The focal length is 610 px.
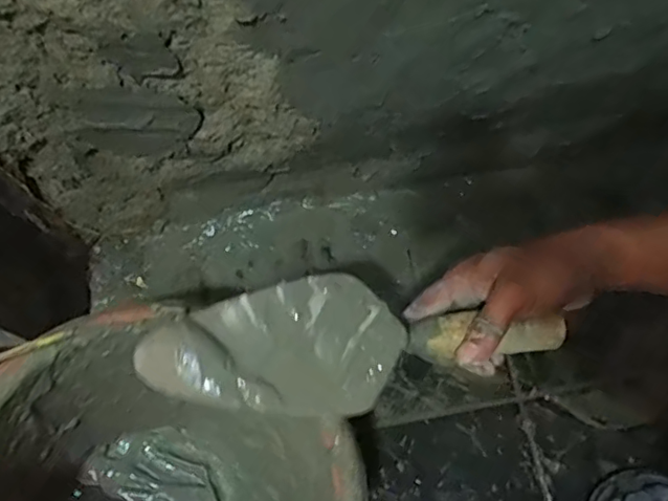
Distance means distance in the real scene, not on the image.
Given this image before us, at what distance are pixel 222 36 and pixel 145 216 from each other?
304 millimetres

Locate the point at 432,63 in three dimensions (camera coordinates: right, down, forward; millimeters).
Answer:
(81, -153, 499)

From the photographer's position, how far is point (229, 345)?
15.08 inches

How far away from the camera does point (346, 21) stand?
0.435 metres

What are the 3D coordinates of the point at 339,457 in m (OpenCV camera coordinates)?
(0.004, 0.157, 0.465)

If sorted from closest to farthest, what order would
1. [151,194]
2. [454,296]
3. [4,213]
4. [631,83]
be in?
[454,296]
[4,213]
[631,83]
[151,194]

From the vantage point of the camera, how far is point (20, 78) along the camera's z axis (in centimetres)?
44.6

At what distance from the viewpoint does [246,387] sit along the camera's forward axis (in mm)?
378

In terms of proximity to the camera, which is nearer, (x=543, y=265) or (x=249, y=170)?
(x=543, y=265)

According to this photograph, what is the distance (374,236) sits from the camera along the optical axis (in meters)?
0.696

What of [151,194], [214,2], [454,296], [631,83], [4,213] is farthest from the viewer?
[151,194]

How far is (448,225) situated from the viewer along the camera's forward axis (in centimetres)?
72.0

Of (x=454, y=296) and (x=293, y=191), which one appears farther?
(x=293, y=191)

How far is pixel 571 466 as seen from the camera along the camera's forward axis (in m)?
0.618

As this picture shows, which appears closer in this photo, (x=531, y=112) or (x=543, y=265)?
(x=543, y=265)

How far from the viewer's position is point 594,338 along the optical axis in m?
0.659

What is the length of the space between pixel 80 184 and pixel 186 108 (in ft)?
0.569

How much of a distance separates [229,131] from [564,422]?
44.8 centimetres

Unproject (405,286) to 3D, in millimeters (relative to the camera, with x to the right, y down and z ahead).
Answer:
(80, 40, 681)

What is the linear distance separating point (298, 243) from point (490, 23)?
12.96 inches

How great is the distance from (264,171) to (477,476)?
0.381 metres

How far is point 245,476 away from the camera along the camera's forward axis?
605mm

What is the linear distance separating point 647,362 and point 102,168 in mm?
599
